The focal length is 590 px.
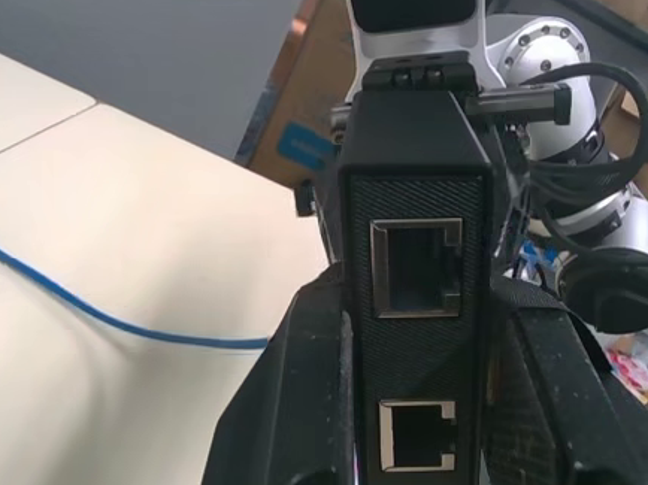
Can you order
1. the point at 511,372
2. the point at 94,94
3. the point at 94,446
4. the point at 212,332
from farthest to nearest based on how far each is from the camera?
the point at 94,94, the point at 212,332, the point at 94,446, the point at 511,372

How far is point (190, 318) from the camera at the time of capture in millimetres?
402

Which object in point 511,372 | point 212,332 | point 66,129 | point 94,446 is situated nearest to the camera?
point 511,372

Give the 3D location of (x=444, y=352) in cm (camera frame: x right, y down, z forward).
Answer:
(1.7, 1.6, 8.4)

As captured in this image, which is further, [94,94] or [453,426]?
[94,94]

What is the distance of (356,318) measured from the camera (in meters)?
0.085

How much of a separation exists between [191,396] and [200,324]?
0.217 feet

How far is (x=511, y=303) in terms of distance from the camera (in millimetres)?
80

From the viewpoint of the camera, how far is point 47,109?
22.67 inches

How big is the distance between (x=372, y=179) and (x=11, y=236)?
37.7cm

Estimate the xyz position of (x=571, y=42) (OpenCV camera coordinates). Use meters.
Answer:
(0.125, -0.102, 0.289)

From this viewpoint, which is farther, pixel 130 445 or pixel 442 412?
pixel 130 445

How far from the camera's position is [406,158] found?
0.260 feet

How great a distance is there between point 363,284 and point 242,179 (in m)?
0.571

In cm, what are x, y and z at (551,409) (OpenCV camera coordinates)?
(2.4, 1.7, 6.0)

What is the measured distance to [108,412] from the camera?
31.1 cm

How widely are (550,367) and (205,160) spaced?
1.986 feet

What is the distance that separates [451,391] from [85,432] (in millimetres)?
259

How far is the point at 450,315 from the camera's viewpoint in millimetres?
82

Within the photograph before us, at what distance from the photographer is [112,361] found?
34.2 centimetres

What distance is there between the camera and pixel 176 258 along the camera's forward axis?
45.6cm

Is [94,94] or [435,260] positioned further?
[94,94]

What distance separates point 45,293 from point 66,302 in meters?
0.013
